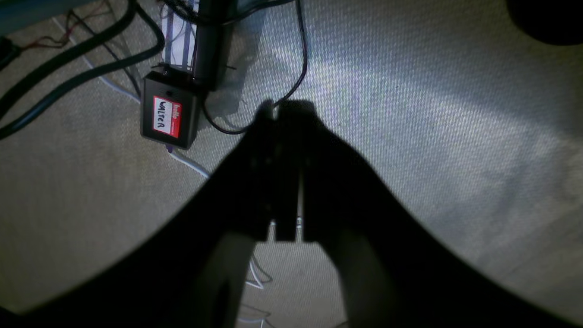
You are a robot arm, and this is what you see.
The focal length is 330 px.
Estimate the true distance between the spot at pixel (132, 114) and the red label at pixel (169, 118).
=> approximately 124 millimeters
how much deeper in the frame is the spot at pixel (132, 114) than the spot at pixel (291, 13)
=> approximately 163 millimeters
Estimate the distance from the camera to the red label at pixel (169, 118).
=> approximately 549 millimeters
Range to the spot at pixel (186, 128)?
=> approximately 557 millimeters
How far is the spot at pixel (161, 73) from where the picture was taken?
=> approximately 519 millimeters
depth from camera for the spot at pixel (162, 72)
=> approximately 520 millimeters
